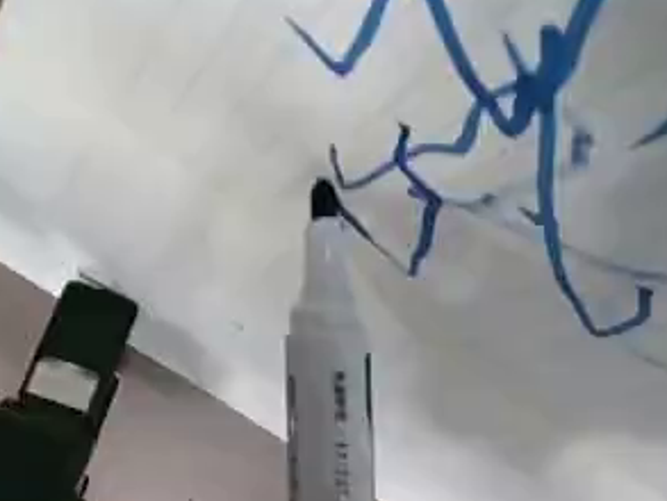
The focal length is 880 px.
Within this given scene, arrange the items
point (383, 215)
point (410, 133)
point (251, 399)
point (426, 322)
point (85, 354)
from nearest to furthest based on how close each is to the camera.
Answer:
point (410, 133), point (383, 215), point (426, 322), point (85, 354), point (251, 399)

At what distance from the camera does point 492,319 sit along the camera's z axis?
16.6 centimetres

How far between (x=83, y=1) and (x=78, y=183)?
5.6 cm

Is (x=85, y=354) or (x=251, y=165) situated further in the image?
(x=85, y=354)

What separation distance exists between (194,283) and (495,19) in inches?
4.84

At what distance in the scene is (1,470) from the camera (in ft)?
0.699

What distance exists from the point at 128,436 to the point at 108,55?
31.2cm

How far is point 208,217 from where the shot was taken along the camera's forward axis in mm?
183

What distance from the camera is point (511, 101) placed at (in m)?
0.120

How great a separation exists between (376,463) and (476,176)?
0.525 feet

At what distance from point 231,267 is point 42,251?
79 millimetres

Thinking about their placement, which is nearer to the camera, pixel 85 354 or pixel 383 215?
pixel 383 215

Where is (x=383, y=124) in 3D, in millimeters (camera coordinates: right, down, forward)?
(8, -19, 136)

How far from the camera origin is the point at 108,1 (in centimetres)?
14.1

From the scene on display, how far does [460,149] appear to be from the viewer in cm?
13.2

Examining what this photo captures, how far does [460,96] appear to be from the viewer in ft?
0.405

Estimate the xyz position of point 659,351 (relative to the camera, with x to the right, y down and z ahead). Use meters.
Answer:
(0.057, 0.018, 0.149)

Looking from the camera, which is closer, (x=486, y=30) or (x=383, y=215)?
(x=486, y=30)

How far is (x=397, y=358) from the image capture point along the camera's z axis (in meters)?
0.201

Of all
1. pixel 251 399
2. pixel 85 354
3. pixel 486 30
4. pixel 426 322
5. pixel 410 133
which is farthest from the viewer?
pixel 251 399

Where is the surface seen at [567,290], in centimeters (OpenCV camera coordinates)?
(4.0, 0.7, 14.7)

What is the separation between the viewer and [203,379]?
0.926ft

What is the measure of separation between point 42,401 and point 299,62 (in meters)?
0.136
